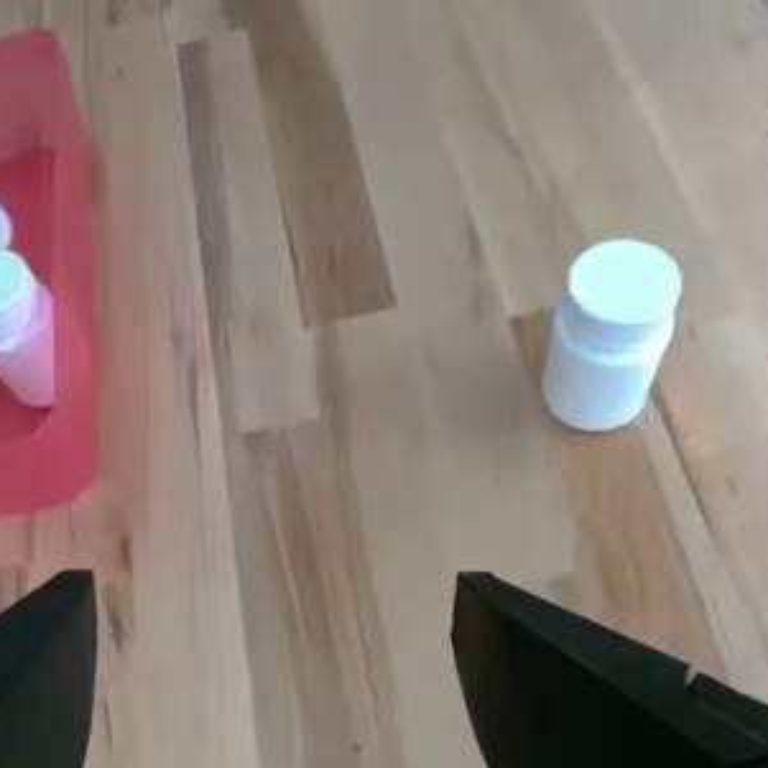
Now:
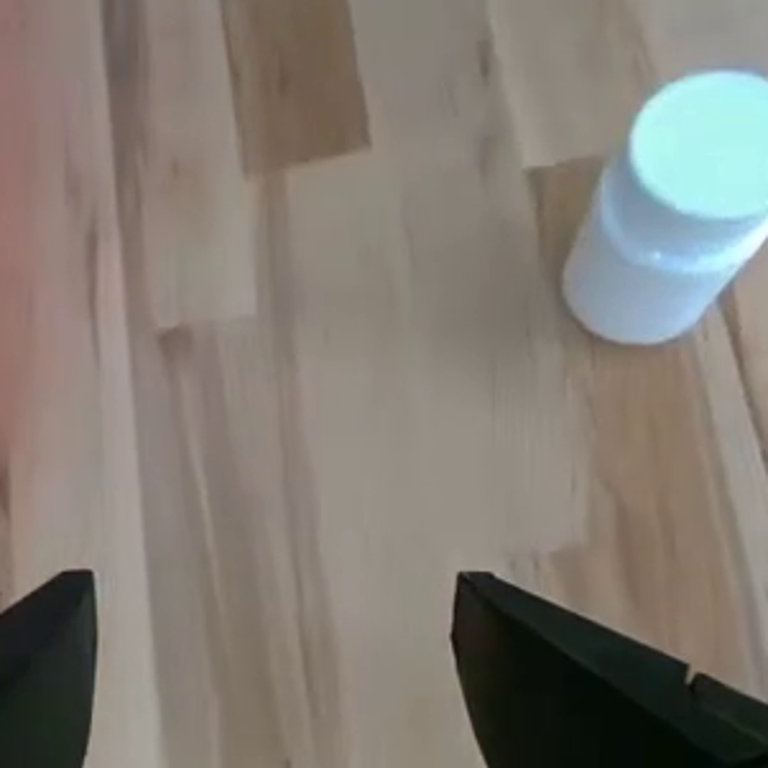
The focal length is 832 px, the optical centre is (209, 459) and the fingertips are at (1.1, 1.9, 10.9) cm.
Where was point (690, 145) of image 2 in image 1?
[605, 281]
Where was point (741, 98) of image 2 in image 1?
[633, 253]
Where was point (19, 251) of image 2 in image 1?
[137, 381]
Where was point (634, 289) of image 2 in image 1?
[586, 381]
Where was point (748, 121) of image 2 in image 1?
[640, 266]
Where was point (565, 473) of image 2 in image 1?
[555, 524]
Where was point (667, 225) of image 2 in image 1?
[600, 333]
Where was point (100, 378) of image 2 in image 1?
[201, 467]
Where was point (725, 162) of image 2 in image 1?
[629, 290]
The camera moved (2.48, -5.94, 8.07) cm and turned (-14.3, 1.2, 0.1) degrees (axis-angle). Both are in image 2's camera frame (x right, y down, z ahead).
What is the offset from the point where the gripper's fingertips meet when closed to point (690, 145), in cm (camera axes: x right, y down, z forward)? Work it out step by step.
In image 1: (605, 281)
Lens distortion: small
Without the rotation = (605, 281) rotated by (14.3, -1.2, -0.1) degrees = (618, 49)
Parallax in y = 49 - 145 = -96 px
Pixels from centre = 49 - 459 = -410 px
Depth = (focal length * move down - pixels from centre * move ahead) / parallax = (832 * (-5.94) - (-410) * 8.07) / (-96) = (-4942.08 - (-3308.7)) / (-96) = -1633.38 / (-96) = 17.0 cm
Right of the camera ~ 10.0 cm
Down from the camera ~ -6.5 cm
From the fingertips = (right, down, depth) - fingertips = (10.0, -6.5, 17.0) - (1.1, 1.9, 10.9) = (8.9, -8.4, 6.1) cm
Would closing now pinch that exact spot? no
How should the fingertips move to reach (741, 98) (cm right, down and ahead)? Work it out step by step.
In image 1: (633, 253)
Lens distortion: small
Without the rotation = (633, 253) rotated by (14.3, -1.2, -0.1) degrees = (652, 16)
Parallax in x = 652 - 741 = -89 px
Pixels from centre = 652 - 209 = 443 px
Depth = (focal length * move right - pixels from centre * move ahead) / parallax = (832 * 2.48 - 443 * 8.07) / (-89) = (2063.36 - 3575.01) / (-89) = -1511.65 / (-89) = 17.0 cm
Right of the camera ~ 11.0 cm
Down from the camera ~ -7.5 cm
From the fingertips = (right, down, depth) - fingertips = (11.0, -7.5, 17.0) - (1.1, 1.9, 10.9) = (9.9, -9.4, 6.1) cm
Would closing now pinch that exact spot? no
